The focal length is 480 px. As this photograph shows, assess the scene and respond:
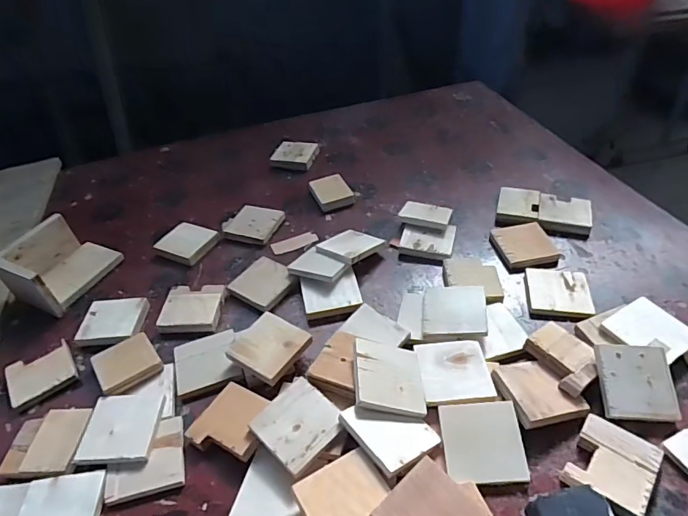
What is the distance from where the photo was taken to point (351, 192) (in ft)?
3.129

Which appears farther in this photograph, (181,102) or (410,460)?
(181,102)

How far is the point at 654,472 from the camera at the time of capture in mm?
519

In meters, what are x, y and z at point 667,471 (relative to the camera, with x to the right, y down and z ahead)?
(0.360, 0.238, 0.537)

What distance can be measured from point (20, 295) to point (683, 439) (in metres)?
0.987

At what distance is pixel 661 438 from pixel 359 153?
0.776m

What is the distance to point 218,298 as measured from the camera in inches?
30.06

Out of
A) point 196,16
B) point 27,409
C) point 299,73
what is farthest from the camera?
point 299,73

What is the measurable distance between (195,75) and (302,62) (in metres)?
0.565

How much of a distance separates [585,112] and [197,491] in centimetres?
188.0

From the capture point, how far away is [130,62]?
2.048 meters

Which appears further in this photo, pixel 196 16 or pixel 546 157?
pixel 196 16

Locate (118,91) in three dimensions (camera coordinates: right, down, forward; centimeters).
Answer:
(-96.0, -70.9, 205.4)

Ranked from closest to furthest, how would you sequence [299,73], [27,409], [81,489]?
[81,489]
[27,409]
[299,73]

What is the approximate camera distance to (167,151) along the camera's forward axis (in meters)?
1.176

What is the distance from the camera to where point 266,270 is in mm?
813

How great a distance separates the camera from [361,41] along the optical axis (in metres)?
2.546

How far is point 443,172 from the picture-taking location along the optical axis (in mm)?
1032

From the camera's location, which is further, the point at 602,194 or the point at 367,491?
the point at 602,194

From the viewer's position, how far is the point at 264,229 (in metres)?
0.899

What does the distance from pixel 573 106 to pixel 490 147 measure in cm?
98.5

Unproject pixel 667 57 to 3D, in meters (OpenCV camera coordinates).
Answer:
(1.171, -0.726, 1.745)

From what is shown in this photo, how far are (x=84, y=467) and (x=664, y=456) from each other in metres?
0.685
